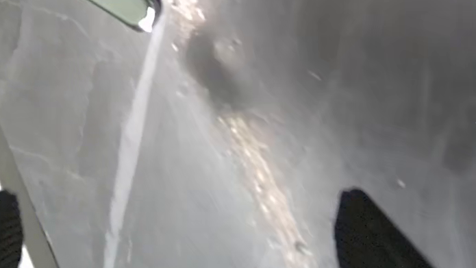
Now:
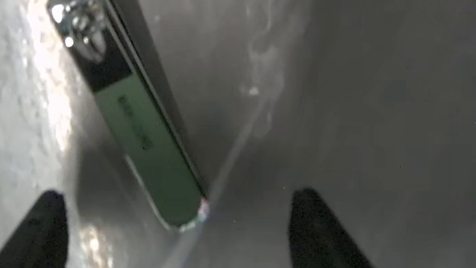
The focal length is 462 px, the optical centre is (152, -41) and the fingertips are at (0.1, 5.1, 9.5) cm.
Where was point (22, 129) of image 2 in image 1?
out of view
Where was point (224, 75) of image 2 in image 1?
out of view
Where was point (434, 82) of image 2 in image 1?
out of view
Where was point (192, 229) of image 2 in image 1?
[157, 26]
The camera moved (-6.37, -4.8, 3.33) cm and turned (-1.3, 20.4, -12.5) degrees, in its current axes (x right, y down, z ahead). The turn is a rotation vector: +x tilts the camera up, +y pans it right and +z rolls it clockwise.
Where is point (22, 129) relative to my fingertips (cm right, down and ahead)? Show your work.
Same point in image 1: out of view, so can't triangulate
Estimated depth ≈ 10.7 cm
Right of the camera ≈ -3.0 cm
Down from the camera ≈ 3.7 cm
From the fingertips = (right, down, depth) - fingertips = (-3.0, 3.7, 10.7) - (0.1, 5.1, 9.5) = (-3.1, -1.4, 1.2) cm
Between the fingers? no
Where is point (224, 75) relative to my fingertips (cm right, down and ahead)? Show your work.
Same point in image 1: out of view, so can't triangulate
Estimated depth ≈ 10.5 cm
Right of the camera = (x - centre x) * depth / focal length = (224 - 152) * 10.5 / 462 = 1.6 cm
Down from the camera = (y - centre y) * depth / focal length = (75 - (-41)) * 10.5 / 462 = 2.6 cm
From the fingertips = (right, down, depth) - fingertips = (1.6, 2.6, 10.5) - (0.1, 5.1, 9.5) = (1.5, -2.5, 1.0) cm
Between the fingers? no
